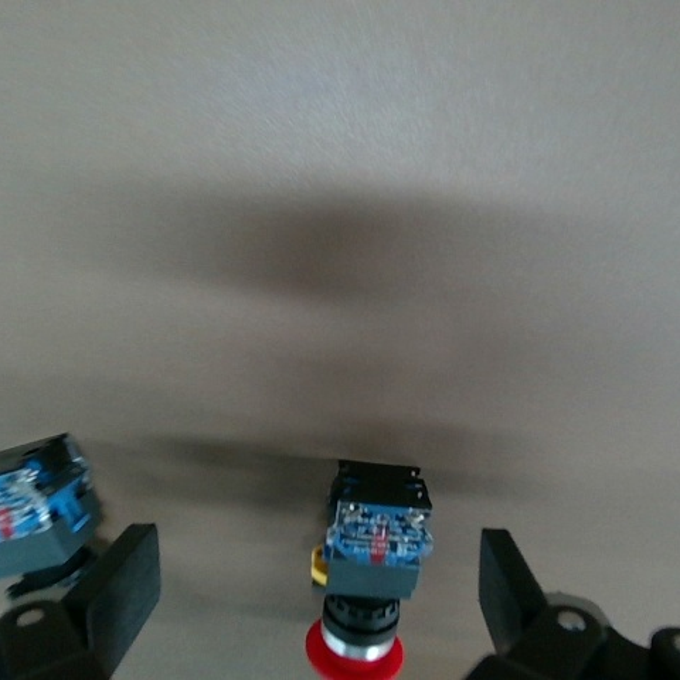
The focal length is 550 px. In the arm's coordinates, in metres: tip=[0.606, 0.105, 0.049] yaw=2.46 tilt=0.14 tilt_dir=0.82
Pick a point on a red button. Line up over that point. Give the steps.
Red button: pixel (373, 546)
Going straight down, the gripper lands at: (329, 490)
Gap right in the image: about 0.015 m
Gap up in the image: about -0.015 m
Image right, in the arm's axes = (cos(yaw), sin(yaw)) = (cos(2.46), sin(2.46)) = (-0.777, 0.630)
Image up, in the arm's axes = (-sin(yaw), cos(yaw)) = (-0.630, -0.777)
Move = gap right * image right + gap up * image up = 0.015 * (-0.777, 0.630) + (-0.015) * (-0.630, -0.777) = (-0.002, 0.021) m
New position = tip + move = (0.606, 0.105) + (-0.002, 0.021) = (0.604, 0.126) m
Length of the move = sqrt((-0.002)^2 + 0.021^2) = 0.021 m
Lined up before moving (within 0.02 m)? 0.021 >= 0.02, so no
